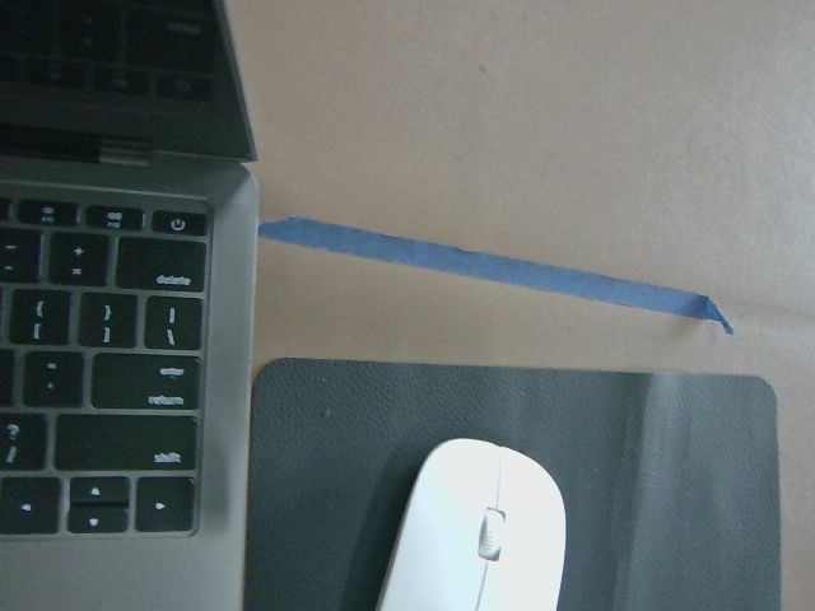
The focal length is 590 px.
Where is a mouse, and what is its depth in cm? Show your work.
Position in the image: (479, 546)
Edge pixels: (401, 525), (564, 525)
Apparent size = 564 - 401 = 163 px
Actual size ~ 5.7 cm
Distance from the camera = focal length * actual size / apparent size = 590 * 5.7 / 163 = 20.6 cm
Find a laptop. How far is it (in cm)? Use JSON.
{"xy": [129, 194], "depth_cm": 19.0}
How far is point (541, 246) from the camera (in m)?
0.227
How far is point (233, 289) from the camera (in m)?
0.194
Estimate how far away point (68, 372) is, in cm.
18.1
